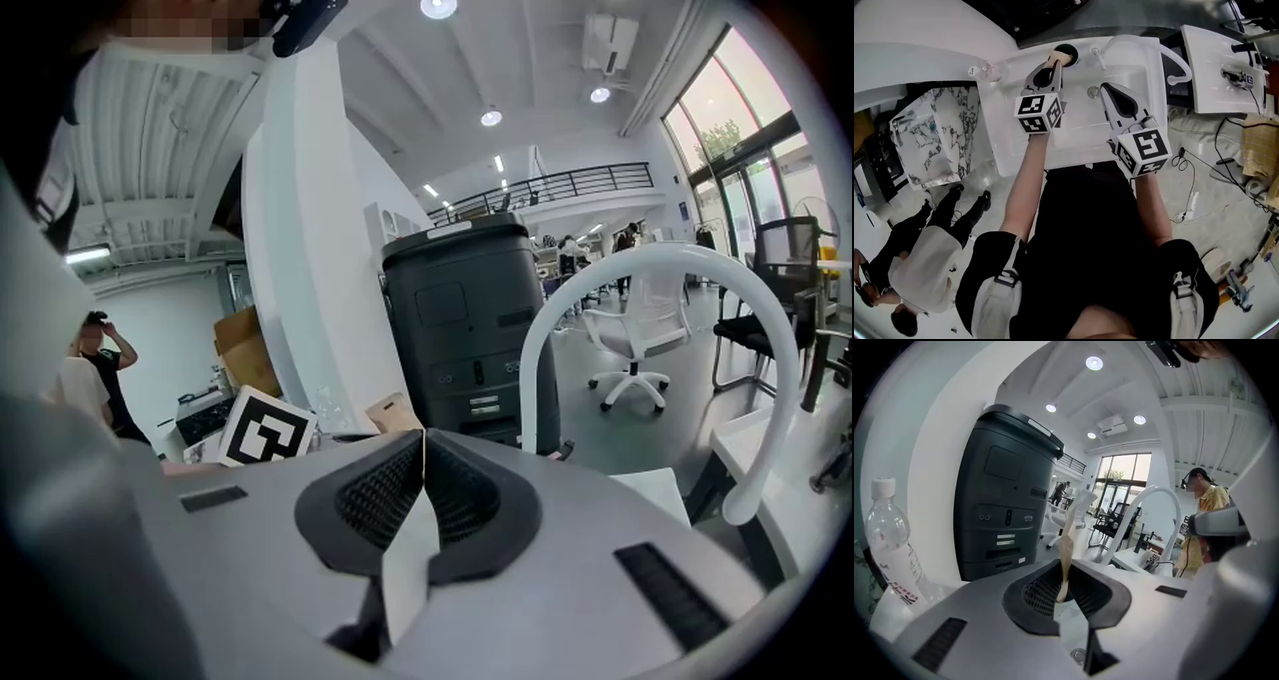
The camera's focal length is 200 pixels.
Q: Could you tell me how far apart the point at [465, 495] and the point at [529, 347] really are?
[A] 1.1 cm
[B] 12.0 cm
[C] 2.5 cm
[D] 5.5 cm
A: B
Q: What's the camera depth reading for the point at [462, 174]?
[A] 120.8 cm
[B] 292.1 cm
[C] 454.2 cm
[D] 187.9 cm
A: C
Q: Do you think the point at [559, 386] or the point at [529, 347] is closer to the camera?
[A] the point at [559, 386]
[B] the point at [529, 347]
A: B
